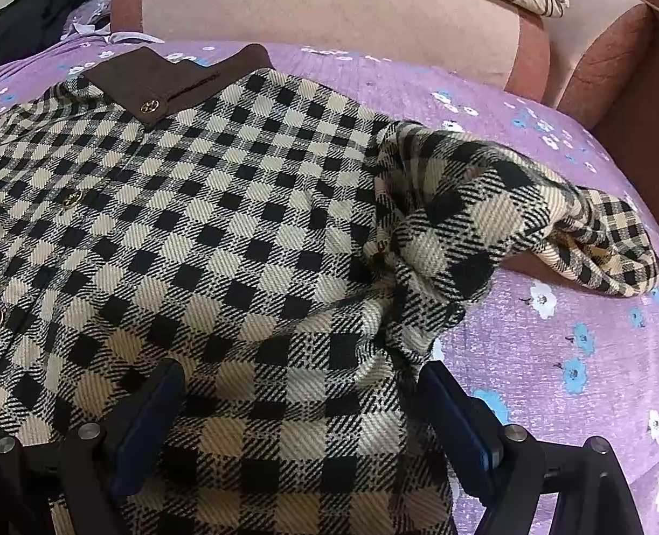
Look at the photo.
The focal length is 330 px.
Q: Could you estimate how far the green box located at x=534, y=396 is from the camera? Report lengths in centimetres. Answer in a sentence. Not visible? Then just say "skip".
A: skip
Q: Guess how far the black-and-cream checked shirt located at x=199, y=235 is from the lens. Report lengths in centimetres. Answer in a sentence. Not visible? Then just say "skip".
A: From the lens, the black-and-cream checked shirt located at x=199, y=235 is about 16 cm away.
